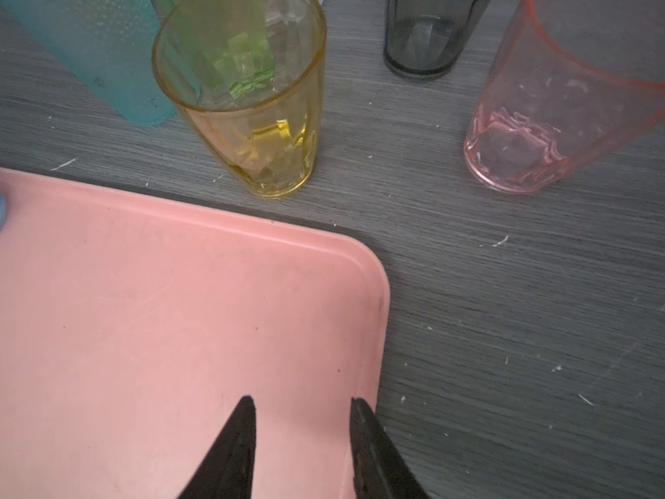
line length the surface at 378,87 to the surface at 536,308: 0.184 meters.
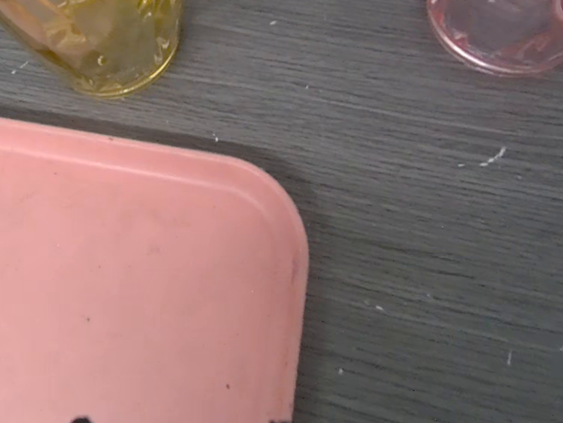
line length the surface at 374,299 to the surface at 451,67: 0.095 meters.
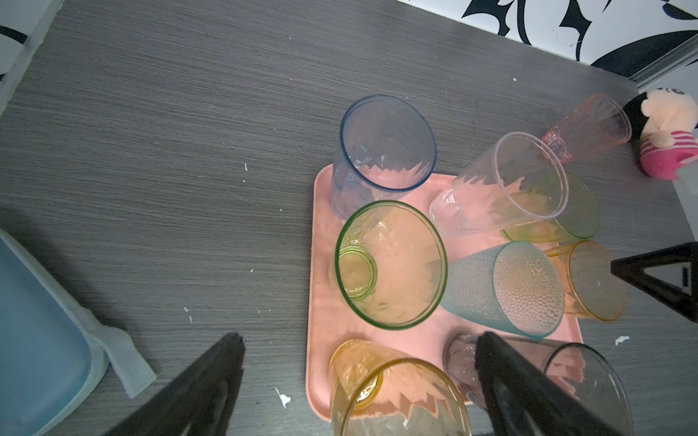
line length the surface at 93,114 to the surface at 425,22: 0.532 meters.
